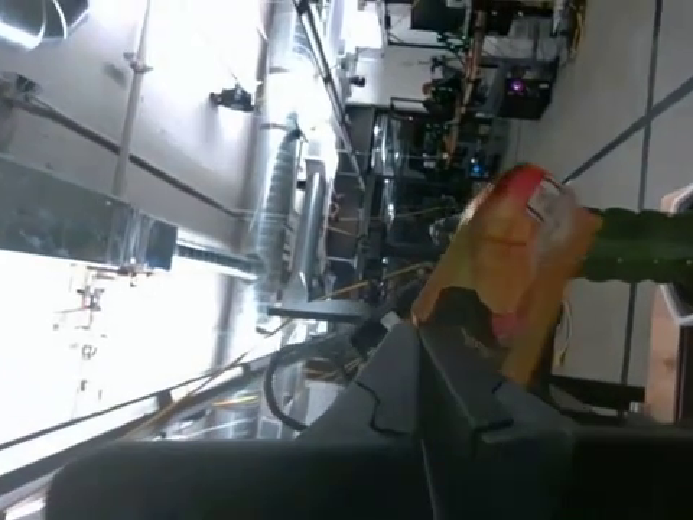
Prompt: Give me the range from the camera to point 178,286. Use cm. No need to be exact. Spell it out.
Response: three hundred eighty centimetres

Prompt: Estimate the distance between the camera and point 103,435. Use cm. No need to be exact. Spell it out.
Response: one hundred ninety-seven centimetres

Prompt: Please tell me the depth of point 149,282 as seen from the camera. Use cm. No need to be exact. Spell it out.
Response: three hundred forty-five centimetres

Prompt: Estimate how far from the lens point 205,243 is. Use cm. No need to be exact. Spell it out.
Response: four hundred twenty-seven centimetres

Prompt: What's the distance from my viewpoint to point 23,90? Use cm. No need to be exact. Spell it out.
Response: two hundred thirty-seven centimetres

Prompt: how far apart point 103,435 and point 149,282
Use cm. No need to be exact. Spell it out.
Response: one hundred sixty-three centimetres

Prompt: quick q: point 595,152 farther from cam than point 197,110?
Response: no

Prompt: Distance, point 595,152 to point 178,286? Use cm. No need to be exact. Spell it out.
Response: three hundred thirty centimetres

